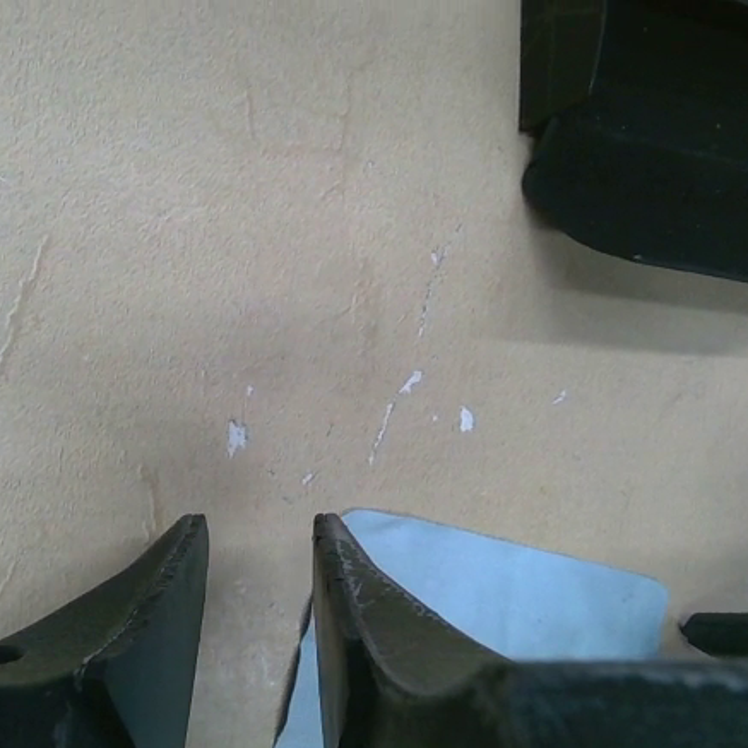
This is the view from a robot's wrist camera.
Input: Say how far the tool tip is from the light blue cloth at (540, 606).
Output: 11.1 cm.
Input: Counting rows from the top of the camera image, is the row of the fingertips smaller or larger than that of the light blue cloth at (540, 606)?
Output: Smaller.
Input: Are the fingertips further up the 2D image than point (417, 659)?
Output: Yes.
